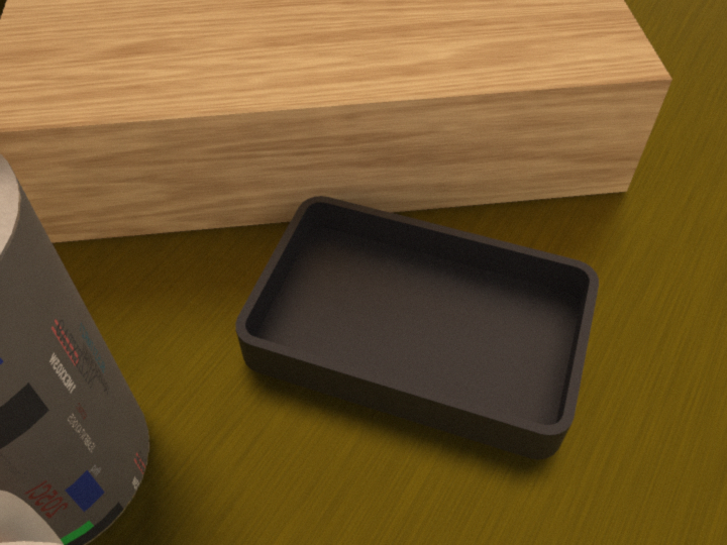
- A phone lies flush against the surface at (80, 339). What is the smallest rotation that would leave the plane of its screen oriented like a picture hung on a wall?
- Approximately 0 degrees.
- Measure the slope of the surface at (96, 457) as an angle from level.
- Approximately 90 degrees.
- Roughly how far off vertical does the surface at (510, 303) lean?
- Approximately 90 degrees.
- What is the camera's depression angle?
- Approximately 52 degrees.
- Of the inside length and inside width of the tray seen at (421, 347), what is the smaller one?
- Approximately 0.067 metres.
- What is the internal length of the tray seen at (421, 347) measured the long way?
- Approximately 0.111 metres.
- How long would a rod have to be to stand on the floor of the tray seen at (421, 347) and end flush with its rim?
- Approximately 0.015 metres.
